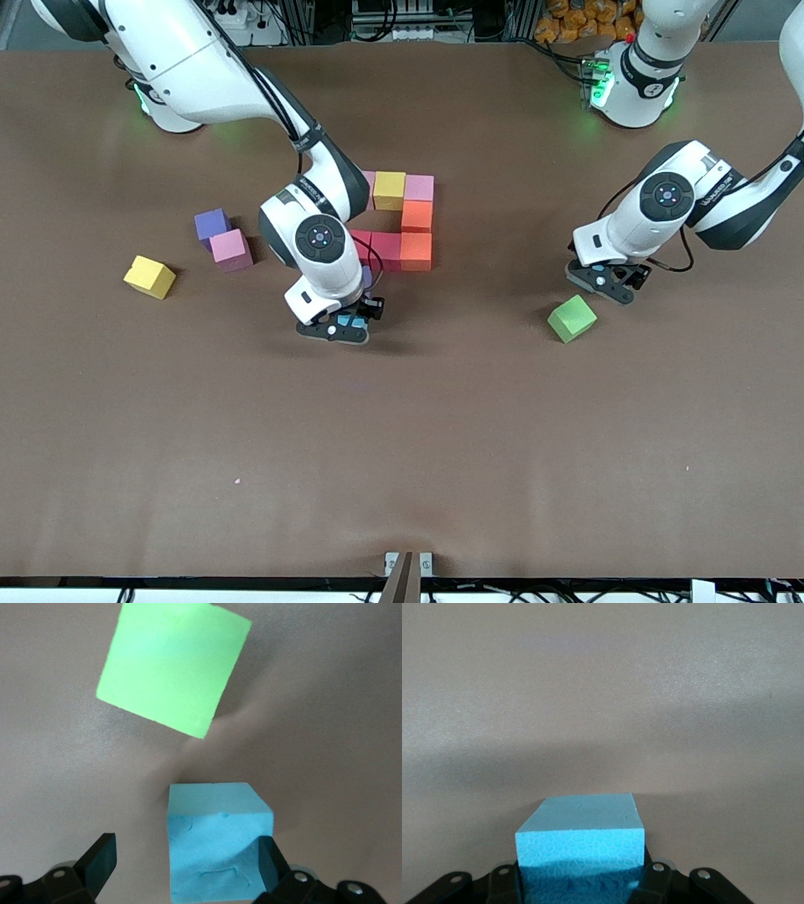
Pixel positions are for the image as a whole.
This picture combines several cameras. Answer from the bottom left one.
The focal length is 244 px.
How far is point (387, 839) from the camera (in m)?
0.209
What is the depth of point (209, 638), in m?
0.113
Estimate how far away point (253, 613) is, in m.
0.163
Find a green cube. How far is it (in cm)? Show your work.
Location: (172, 665)
Endpoints: (114, 635), (228, 680)
Size in pixels = √((228 - 114)² + (680 - 635)²) = 123 px
Real size ≈ 5.8 cm
Distance from the camera = focal length × real size / size in pixels = 244 × 5.8 / 123 = 11.5 cm
